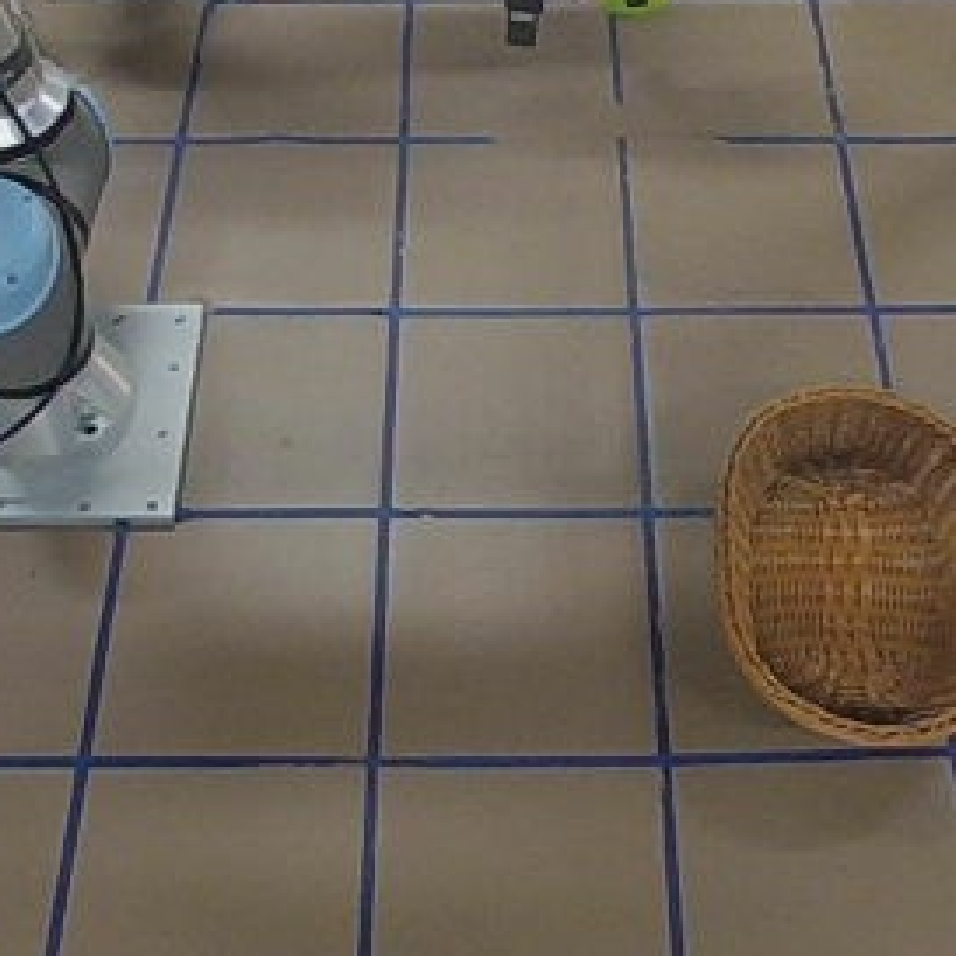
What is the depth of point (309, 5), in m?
1.539
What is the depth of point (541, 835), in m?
1.034
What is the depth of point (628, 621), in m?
1.125
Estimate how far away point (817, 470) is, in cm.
118.4
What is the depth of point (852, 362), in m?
1.264
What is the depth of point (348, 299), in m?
1.310
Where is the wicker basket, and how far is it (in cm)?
(866, 555), 113.6 cm
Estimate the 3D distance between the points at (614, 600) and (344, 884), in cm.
33.6
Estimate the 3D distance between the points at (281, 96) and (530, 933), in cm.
97.9
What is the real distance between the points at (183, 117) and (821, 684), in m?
0.941
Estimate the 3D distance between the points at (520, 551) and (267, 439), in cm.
26.9
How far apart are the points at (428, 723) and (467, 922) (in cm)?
17.0
